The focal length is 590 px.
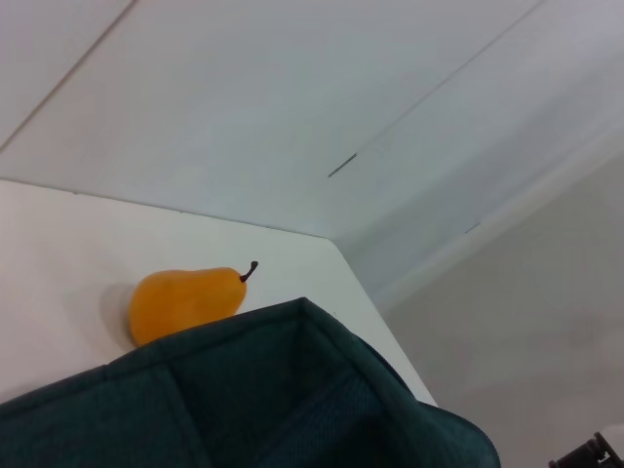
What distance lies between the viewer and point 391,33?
0.50 m

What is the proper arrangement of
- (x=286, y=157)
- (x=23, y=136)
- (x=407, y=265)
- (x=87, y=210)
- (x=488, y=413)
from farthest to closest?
(x=488, y=413) → (x=407, y=265) → (x=286, y=157) → (x=87, y=210) → (x=23, y=136)

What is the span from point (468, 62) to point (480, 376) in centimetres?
112.1

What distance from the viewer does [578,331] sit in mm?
1481

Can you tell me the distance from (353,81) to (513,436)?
49.42 inches

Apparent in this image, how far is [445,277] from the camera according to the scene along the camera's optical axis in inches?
63.89

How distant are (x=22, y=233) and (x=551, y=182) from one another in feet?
3.92

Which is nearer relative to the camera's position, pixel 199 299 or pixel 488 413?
pixel 199 299

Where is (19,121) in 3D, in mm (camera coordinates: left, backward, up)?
(182, -380, 73)

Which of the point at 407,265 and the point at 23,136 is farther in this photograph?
the point at 407,265

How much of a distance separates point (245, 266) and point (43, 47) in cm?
33.2

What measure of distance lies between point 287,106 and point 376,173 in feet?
0.87

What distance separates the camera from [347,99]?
562 mm

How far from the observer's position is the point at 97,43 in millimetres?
358

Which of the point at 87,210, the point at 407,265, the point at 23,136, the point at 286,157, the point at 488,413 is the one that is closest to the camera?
the point at 23,136

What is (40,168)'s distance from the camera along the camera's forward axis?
43.0 centimetres

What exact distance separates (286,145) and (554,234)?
3.764 ft

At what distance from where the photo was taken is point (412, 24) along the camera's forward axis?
0.51m

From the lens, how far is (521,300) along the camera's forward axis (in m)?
1.54

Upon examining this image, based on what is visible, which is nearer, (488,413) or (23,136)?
(23,136)

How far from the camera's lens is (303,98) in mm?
522

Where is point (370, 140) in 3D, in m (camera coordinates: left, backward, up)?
(-0.072, -0.668, 0.108)

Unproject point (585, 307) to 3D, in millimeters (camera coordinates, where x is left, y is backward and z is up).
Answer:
(-688, -1479, -174)
